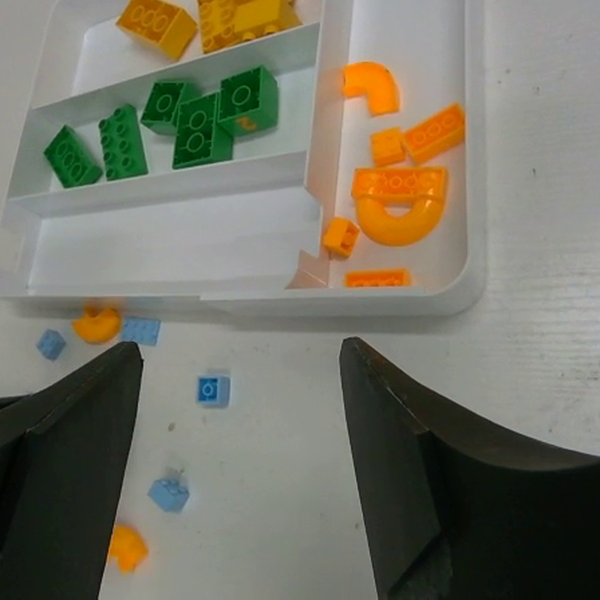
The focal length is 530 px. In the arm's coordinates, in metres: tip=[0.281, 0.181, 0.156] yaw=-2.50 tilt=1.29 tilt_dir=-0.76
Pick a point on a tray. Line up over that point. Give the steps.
Tray: at (469, 157)
Where the gripper would land: (388, 405)
Error right in the image ≈ 0.058 m
Error up in the image ≈ 0.100 m
Image right, in the arm's axes = (cos(yaw), sin(yaw)) = (cos(-2.50), sin(-2.50)) = (-0.801, -0.598)
Image up, in the arm's axes = (-sin(yaw), cos(yaw)) = (0.598, -0.801)
Move = error right × image right + error up × image up = 0.058 × (-0.801, -0.598) + 0.100 × (0.598, -0.801) = (0.013, -0.115) m
New position = tip + move = (0.281, 0.181) + (0.013, -0.115) = (0.294, 0.066) m
Distance to move = √(0.013² + (-0.115)²) = 0.116 m
Already lined up (within 0.02 m)? 0.116 ≥ 0.02, so no
